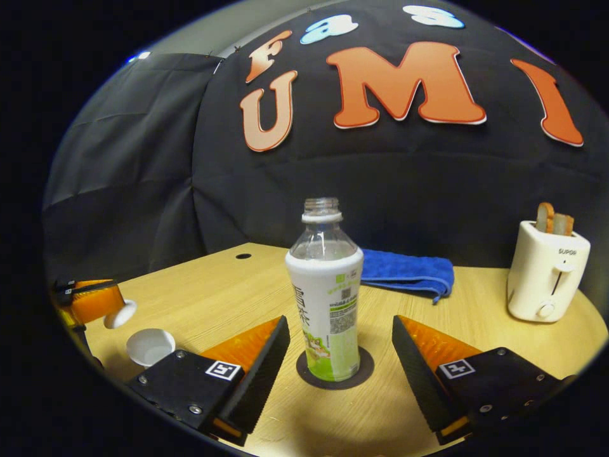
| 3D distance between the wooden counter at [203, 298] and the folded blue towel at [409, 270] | 448 millimetres |
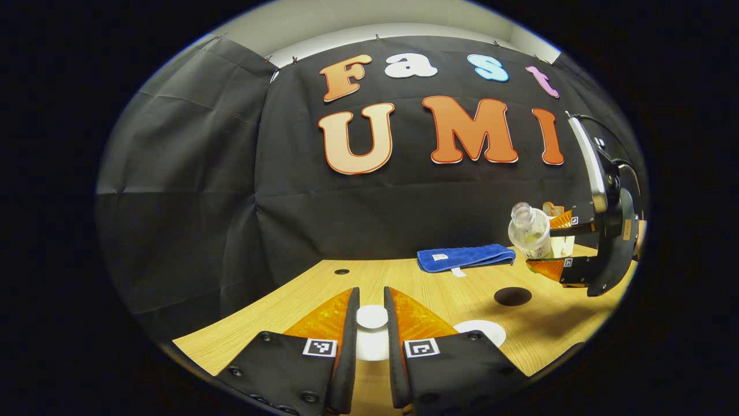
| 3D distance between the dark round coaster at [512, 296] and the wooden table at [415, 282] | 288 millimetres |
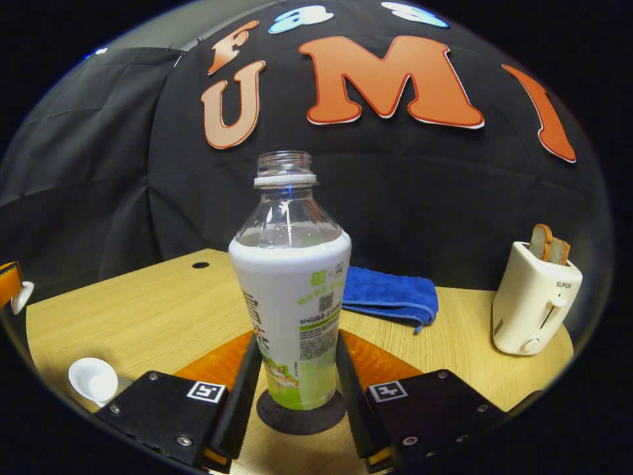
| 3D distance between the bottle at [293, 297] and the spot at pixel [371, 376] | 63 millimetres |
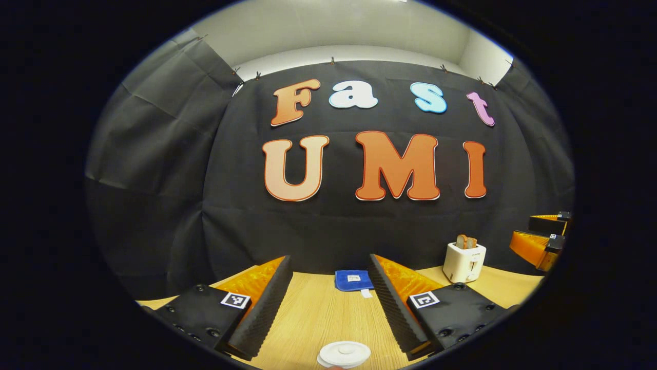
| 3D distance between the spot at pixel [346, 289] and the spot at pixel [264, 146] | 770 millimetres |
